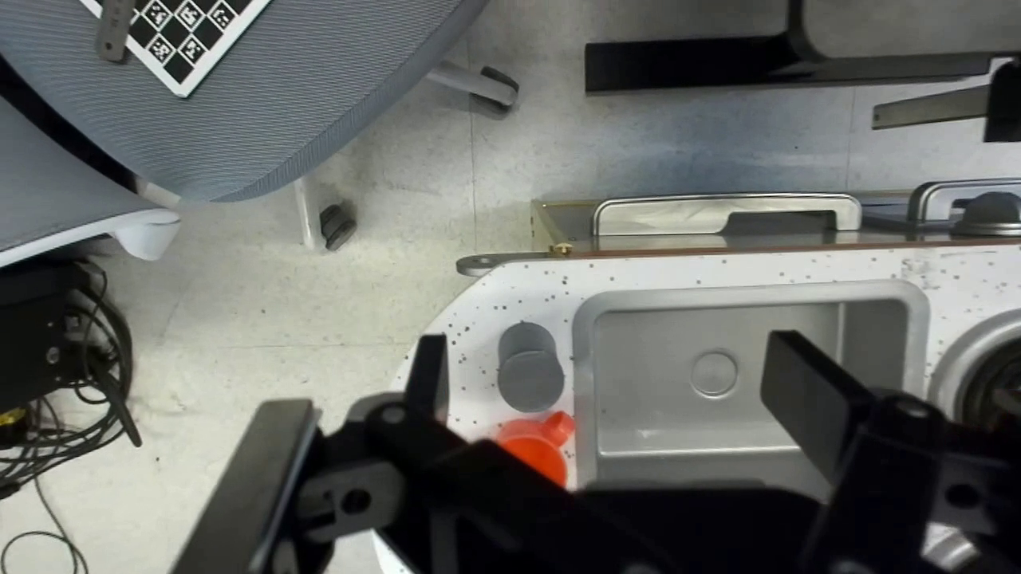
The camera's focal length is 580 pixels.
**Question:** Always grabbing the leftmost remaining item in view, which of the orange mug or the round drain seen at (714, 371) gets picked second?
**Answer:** The round drain.

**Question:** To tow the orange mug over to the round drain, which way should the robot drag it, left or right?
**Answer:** Right.

